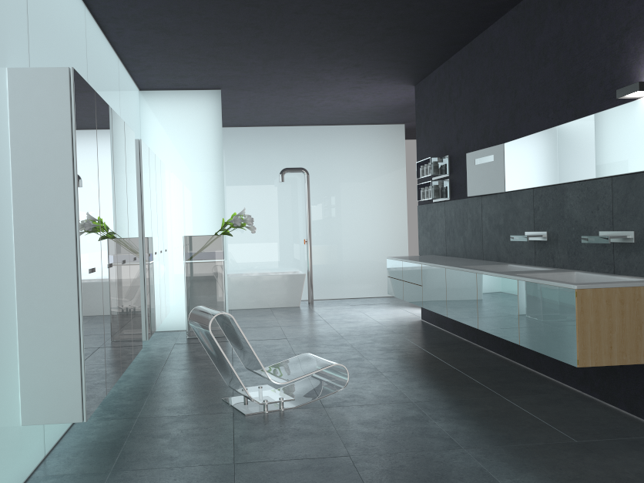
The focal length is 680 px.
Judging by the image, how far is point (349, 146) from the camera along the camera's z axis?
14.9m

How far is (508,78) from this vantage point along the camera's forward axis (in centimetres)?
746

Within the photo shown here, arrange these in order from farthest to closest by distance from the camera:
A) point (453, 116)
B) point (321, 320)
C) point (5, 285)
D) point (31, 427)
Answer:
point (321, 320) > point (453, 116) > point (31, 427) > point (5, 285)

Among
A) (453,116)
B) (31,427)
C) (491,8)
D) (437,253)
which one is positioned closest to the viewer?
(31,427)

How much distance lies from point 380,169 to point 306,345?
6.82 metres

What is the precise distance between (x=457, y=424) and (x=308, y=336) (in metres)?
4.69

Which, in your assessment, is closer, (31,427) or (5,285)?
(5,285)

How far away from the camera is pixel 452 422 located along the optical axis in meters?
5.29

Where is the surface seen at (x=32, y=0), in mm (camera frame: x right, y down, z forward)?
(-2043, -1703, 4756)

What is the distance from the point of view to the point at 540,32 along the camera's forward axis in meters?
6.69

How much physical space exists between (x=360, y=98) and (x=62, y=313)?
859cm

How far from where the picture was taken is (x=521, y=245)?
23.8 ft

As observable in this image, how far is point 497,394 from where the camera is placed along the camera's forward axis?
6122mm

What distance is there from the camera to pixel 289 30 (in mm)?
7739

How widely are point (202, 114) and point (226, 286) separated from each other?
2.73m

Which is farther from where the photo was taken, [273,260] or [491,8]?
[273,260]

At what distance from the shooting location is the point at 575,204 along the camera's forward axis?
6103 millimetres

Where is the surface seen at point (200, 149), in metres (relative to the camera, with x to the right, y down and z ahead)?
(-1.91, -1.44, 10.67)

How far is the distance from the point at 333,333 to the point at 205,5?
5.03 meters

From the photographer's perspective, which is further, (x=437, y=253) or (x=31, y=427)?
(x=437, y=253)

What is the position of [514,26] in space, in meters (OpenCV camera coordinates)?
(2.02, -2.26, 7.26)

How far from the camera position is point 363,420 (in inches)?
212

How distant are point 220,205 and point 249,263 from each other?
4.02 metres
